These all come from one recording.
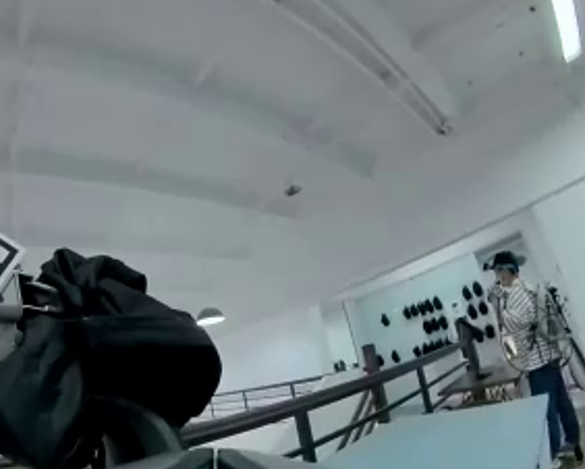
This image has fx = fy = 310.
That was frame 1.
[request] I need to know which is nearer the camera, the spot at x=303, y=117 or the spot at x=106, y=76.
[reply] the spot at x=106, y=76
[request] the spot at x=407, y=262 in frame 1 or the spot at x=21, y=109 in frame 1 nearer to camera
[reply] the spot at x=21, y=109 in frame 1
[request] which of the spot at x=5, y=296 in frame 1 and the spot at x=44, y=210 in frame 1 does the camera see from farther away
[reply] the spot at x=44, y=210 in frame 1
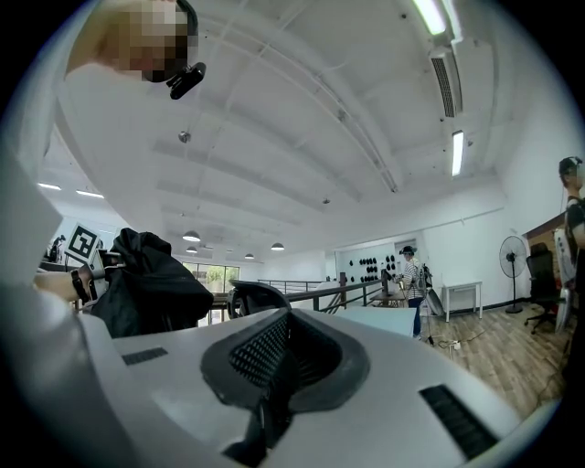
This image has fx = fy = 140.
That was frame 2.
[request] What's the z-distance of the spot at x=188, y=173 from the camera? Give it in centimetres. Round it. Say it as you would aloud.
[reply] two hundred ninety centimetres
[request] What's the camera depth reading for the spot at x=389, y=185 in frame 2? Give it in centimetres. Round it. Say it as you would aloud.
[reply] three hundred seven centimetres
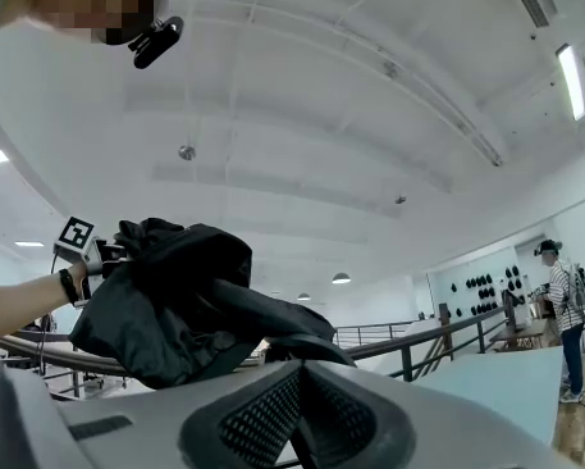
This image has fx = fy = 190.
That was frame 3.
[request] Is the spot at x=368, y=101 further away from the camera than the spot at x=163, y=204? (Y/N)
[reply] N
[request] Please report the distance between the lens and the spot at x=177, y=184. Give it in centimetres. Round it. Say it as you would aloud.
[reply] three hundred twenty-eight centimetres
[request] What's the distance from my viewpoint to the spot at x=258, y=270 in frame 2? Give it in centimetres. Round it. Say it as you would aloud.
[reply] six hundred forty-five centimetres
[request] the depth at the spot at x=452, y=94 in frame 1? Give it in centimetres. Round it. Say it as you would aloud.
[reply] three hundred thirty-two centimetres
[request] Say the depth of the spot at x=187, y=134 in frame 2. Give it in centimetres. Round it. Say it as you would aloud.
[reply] one hundred twenty-seven centimetres
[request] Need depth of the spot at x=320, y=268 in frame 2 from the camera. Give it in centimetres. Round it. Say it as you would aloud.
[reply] five hundred centimetres
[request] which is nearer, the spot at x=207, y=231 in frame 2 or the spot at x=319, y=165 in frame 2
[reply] the spot at x=319, y=165 in frame 2
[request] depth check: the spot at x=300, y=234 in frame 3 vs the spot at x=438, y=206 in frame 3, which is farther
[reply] the spot at x=300, y=234 in frame 3
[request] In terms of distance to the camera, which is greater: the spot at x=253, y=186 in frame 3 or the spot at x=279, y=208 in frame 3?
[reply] the spot at x=279, y=208 in frame 3
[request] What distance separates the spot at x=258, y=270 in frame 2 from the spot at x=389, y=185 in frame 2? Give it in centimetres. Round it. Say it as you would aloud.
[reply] six hundred sixteen centimetres
